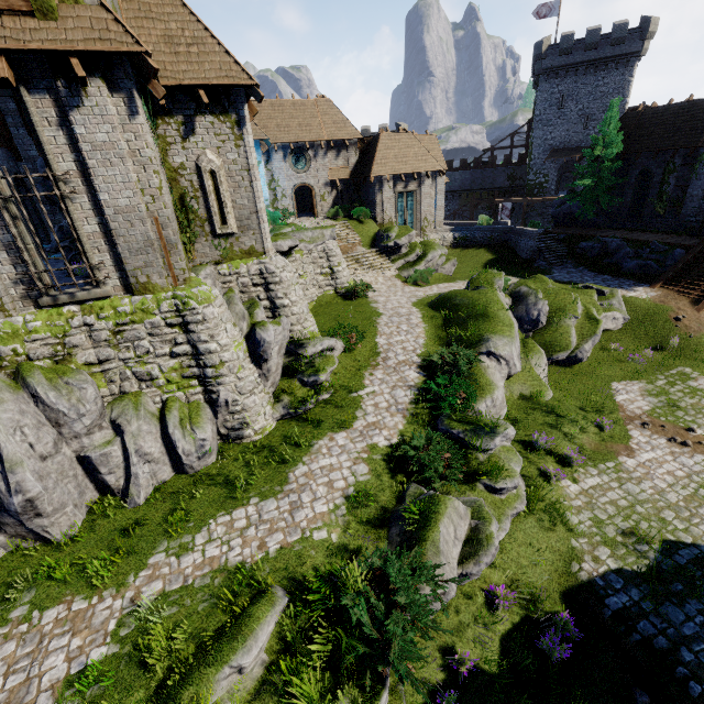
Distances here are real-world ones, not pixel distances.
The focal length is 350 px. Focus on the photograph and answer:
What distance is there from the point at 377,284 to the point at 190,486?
18255 mm

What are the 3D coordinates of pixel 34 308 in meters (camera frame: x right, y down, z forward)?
(-8.82, -1.21, 9.78)

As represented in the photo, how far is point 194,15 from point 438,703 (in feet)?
65.2

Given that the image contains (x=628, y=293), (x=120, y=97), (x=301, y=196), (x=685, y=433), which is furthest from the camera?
(x=301, y=196)

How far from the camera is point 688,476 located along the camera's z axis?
11797mm

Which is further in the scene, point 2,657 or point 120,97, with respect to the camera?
point 120,97

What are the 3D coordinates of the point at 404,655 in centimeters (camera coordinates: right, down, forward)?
(87, 504, 586)

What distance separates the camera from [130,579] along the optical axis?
8117mm

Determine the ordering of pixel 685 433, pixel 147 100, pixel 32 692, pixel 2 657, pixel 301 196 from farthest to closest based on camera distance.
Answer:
pixel 301 196, pixel 685 433, pixel 147 100, pixel 2 657, pixel 32 692

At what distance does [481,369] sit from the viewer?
1462 cm

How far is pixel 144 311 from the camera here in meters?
10.4

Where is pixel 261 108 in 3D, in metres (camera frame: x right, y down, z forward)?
(-7.30, -19.59, 28.30)

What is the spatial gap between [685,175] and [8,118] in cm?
4154

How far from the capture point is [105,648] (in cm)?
692

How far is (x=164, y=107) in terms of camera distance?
1099 cm

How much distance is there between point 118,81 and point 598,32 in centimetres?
5352

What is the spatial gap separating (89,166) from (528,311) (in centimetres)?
1973

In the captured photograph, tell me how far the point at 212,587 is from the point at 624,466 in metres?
13.5

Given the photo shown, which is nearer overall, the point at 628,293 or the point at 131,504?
the point at 131,504

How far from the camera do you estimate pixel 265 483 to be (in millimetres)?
10352

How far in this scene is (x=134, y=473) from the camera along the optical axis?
9969 mm

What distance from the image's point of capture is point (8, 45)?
745 cm

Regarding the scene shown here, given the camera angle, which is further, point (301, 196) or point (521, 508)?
point (301, 196)
